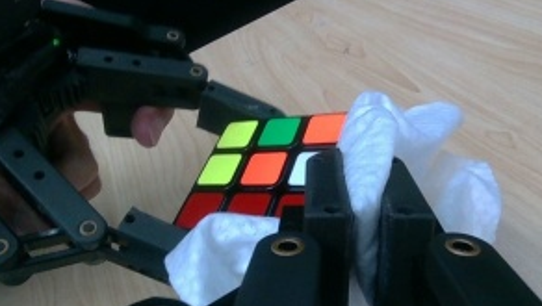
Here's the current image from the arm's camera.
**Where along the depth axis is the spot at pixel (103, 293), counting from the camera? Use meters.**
0.255 m

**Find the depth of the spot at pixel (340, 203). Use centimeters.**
7.7 cm

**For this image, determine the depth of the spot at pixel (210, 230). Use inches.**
3.9 in

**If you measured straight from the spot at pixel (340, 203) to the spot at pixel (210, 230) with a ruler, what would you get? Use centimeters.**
3.6 cm

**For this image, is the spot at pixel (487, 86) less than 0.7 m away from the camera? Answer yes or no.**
yes

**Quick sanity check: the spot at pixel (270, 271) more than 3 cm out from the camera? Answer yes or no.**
yes

